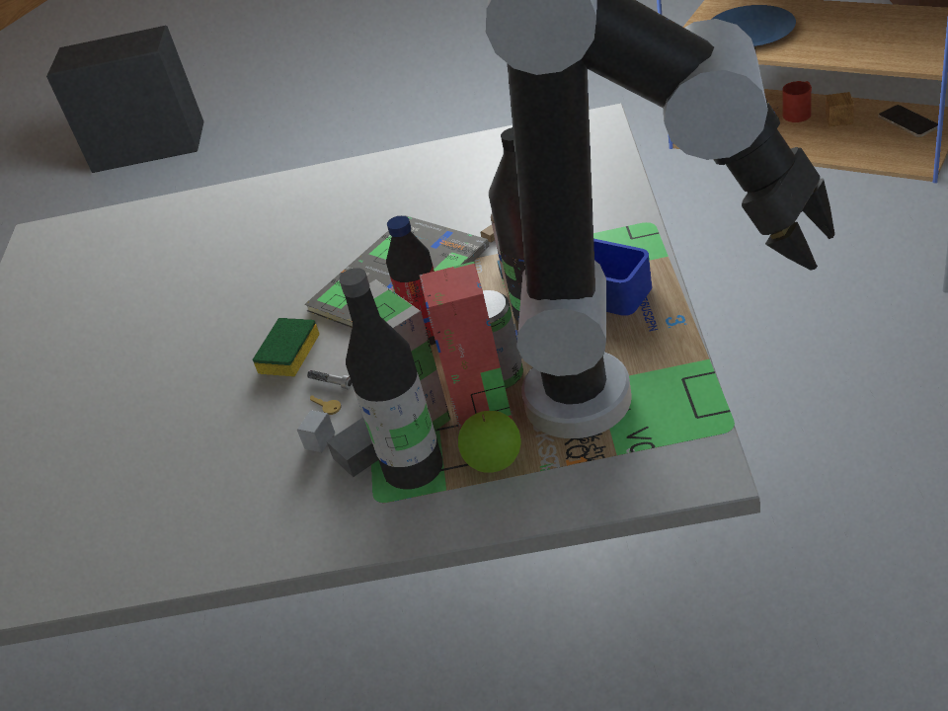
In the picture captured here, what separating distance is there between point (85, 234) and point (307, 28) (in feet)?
7.313

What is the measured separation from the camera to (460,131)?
129.62 inches

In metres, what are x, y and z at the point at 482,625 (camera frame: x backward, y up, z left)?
(-2.008, -0.471, -0.015)

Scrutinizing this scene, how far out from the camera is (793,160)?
122.2 centimetres

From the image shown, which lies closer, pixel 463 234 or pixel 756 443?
pixel 463 234

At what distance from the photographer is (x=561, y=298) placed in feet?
4.274

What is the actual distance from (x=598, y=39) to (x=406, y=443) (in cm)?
51.7

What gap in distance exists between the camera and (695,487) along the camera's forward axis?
1324mm

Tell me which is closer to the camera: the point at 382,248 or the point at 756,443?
the point at 382,248

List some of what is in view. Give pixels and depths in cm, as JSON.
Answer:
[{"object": "sponge", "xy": [285, 347], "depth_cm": 161.3}, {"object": "bolt", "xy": [331, 378], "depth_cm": 156.6}]

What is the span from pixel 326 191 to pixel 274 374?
18.27 inches

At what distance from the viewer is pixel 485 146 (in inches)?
77.67

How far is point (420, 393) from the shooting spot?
133.9cm

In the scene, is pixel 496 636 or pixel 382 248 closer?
pixel 382 248

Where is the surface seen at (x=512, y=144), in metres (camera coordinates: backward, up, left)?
(-1.371, 0.251, -0.045)

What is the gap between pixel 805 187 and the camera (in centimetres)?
124.0

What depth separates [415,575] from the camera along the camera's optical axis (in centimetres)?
211.9

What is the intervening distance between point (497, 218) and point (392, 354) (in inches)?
10.00
